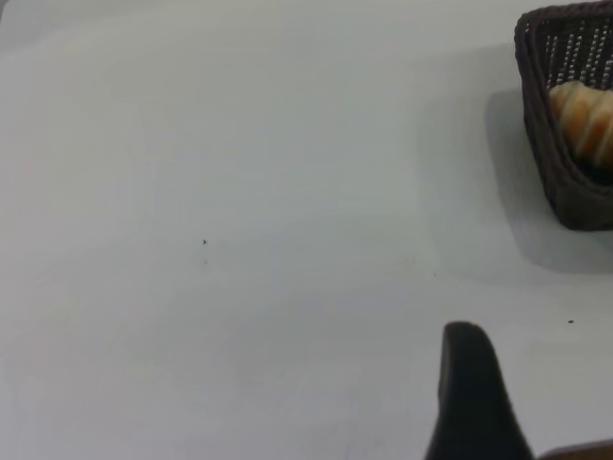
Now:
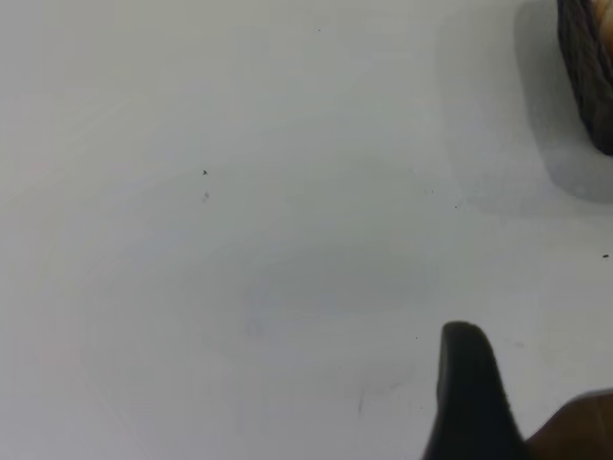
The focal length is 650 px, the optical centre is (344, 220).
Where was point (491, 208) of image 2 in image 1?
[466, 277]
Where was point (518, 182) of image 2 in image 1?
[491, 254]
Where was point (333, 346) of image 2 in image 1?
[322, 406]
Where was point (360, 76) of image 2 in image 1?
[347, 156]
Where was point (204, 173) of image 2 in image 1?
[203, 243]
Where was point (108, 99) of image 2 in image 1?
[116, 175]
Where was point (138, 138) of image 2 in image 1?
[144, 211]
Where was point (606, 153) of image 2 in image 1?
[569, 228]
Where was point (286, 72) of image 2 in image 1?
[281, 152]
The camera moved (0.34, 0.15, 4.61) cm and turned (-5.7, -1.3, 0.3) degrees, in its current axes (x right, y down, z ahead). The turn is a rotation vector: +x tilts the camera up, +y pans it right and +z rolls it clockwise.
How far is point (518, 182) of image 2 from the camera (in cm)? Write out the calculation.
Match in image 1: (491, 254)
Lens distortion: small
Without the rotation = (491, 254) rotated by (5.7, 1.3, -0.3) degrees = (507, 188)
Parallax in x = 507 - 518 = -11 px
Pixels from centre = 507 - 344 = 163 px
Depth = (focal length * move right - pixels from centre * move ahead) / parallax = (650 * 0.34 - 163 * 4.61) / (-11) = (221 - 751.43) / (-11) = -530.43 / (-11) = 48.2 cm
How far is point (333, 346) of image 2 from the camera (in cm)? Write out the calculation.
Match in image 1: (322, 406)
Lens distortion: small
Without the rotation = (322, 406) rotated by (5.7, 1.3, -0.3) degrees = (338, 338)
Parallax in y = 338 - 346 = -8 px, too small to triangulate
Depth by eye ~ 44.0 cm
